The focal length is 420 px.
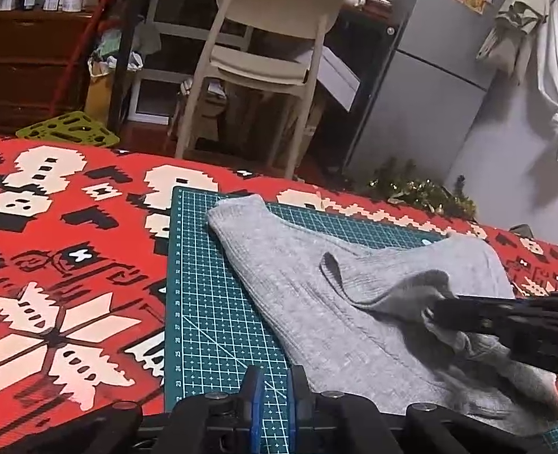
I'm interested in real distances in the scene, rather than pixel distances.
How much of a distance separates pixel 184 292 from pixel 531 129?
5.506ft

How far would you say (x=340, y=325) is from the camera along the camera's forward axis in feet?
0.840

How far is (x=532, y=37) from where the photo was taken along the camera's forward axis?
1.304m

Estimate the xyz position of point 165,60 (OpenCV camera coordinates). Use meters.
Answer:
(-0.480, -0.723, 1.671)

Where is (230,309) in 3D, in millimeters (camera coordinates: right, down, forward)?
(-31, 52, 264)

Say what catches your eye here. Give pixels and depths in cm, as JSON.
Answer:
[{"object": "grey garment", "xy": [371, 314], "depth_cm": 27.1}, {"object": "green cutting mat", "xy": [212, 314], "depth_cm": 25.4}]

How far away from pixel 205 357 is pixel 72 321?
80 mm

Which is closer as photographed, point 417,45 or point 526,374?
point 526,374

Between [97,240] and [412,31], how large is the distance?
59.35 inches

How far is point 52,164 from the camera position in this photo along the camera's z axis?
0.348 m

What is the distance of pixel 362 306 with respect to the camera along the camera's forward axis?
27.3 centimetres

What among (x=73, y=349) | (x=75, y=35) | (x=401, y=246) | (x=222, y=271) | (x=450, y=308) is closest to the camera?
(x=73, y=349)

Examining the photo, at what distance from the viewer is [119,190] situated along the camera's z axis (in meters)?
0.345

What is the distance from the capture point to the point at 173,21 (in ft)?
5.213

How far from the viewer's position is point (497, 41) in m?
1.399

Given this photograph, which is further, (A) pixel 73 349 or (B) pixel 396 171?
(B) pixel 396 171

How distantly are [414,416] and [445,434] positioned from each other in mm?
11

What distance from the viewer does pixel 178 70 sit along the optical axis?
67.09 inches
